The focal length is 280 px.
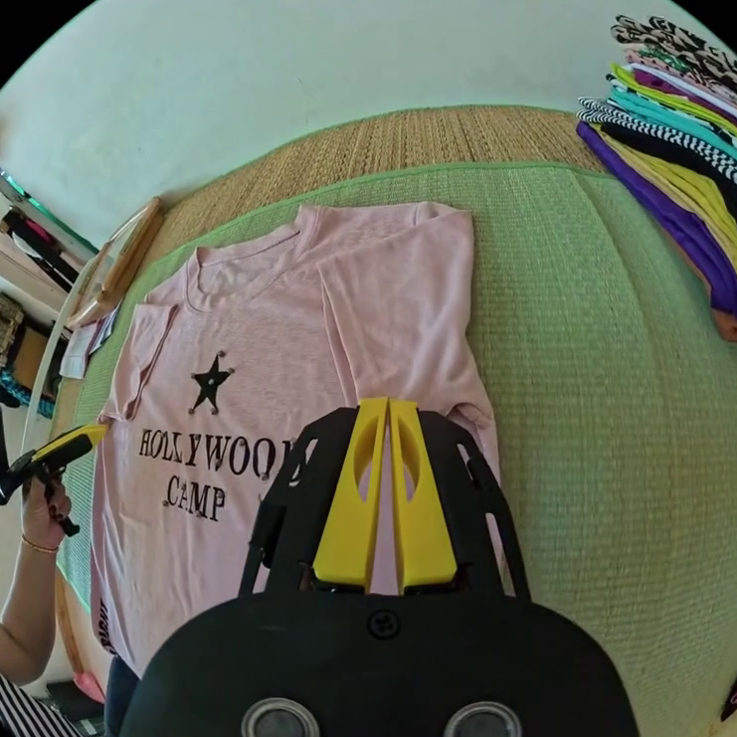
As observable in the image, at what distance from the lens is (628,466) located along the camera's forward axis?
15.0 centimetres

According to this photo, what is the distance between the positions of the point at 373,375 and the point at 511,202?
27.7 cm

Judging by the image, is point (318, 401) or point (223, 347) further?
point (223, 347)

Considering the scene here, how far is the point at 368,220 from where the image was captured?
342 mm

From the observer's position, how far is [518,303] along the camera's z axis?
23.5 centimetres

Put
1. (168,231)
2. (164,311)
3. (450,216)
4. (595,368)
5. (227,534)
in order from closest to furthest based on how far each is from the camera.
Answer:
(595,368)
(227,534)
(450,216)
(164,311)
(168,231)

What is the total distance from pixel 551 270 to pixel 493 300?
0.246 ft

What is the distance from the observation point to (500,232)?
0.899 ft

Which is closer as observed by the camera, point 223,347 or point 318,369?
point 318,369

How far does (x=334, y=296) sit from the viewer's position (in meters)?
0.30

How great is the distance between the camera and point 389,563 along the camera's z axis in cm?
18.2

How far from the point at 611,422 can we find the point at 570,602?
0.485ft

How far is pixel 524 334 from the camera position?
0.22m

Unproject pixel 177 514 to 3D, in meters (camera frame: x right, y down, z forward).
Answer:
(-0.244, 0.172, 0.269)

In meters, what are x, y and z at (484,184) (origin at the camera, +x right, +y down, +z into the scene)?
(0.149, -0.252, 0.313)

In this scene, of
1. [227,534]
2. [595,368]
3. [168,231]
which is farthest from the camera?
[168,231]

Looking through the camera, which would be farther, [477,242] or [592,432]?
[477,242]

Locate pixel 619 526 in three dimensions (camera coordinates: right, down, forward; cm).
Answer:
(19.3, 11.4, 13.5)

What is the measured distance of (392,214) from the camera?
332 mm

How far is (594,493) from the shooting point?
0.15 metres

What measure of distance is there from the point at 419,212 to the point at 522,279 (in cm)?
15.3

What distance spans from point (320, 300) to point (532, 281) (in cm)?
22.4

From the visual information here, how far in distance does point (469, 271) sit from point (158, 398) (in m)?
0.45
